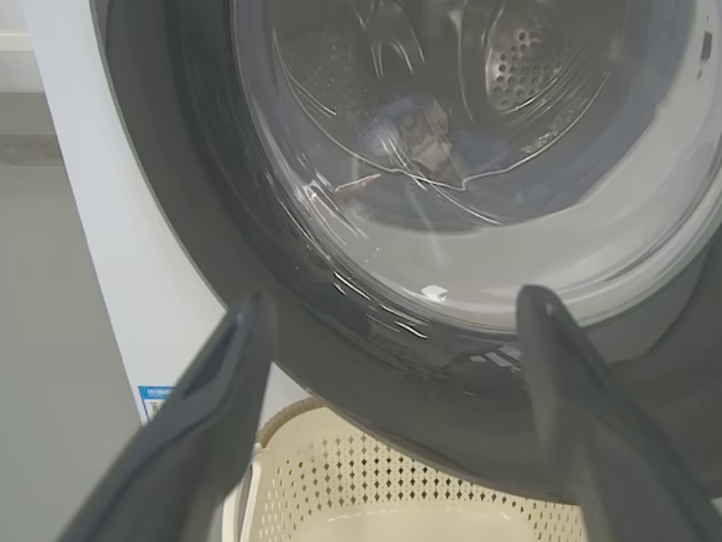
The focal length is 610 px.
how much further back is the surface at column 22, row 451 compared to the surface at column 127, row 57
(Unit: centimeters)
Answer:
33.2 cm
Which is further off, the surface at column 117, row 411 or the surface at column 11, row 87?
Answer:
the surface at column 11, row 87
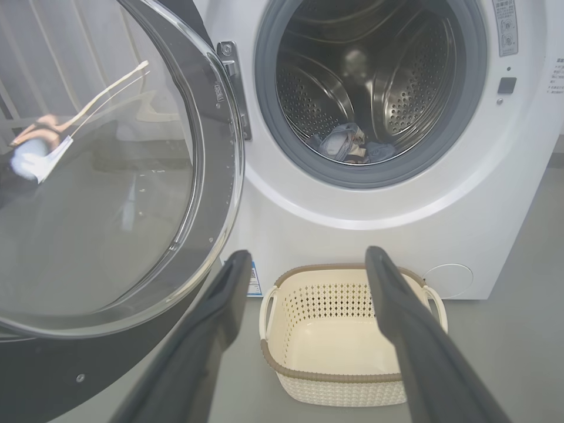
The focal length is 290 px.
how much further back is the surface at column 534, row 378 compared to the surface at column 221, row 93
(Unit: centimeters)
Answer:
15.6 cm
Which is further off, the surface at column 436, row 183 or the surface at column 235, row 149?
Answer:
the surface at column 436, row 183
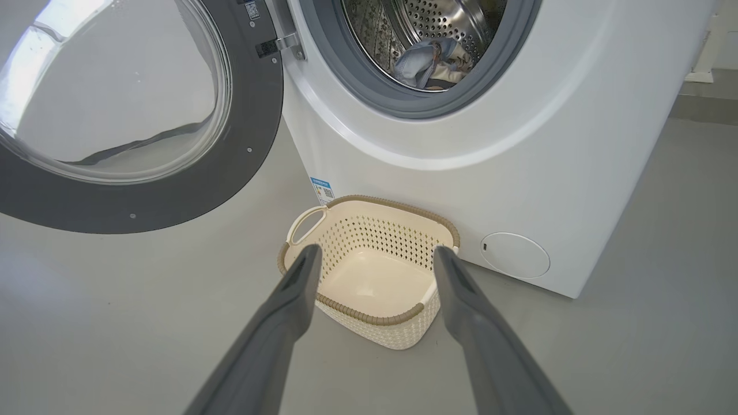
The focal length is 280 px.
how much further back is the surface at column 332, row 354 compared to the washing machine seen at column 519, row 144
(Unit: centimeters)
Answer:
13.1 cm
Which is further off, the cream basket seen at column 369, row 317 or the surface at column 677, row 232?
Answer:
the surface at column 677, row 232
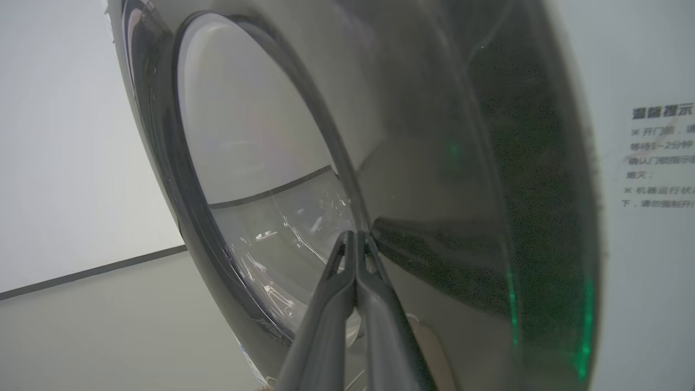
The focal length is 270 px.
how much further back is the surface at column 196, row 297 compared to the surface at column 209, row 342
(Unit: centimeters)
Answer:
23.5 cm
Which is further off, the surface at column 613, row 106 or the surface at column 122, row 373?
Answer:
the surface at column 122, row 373
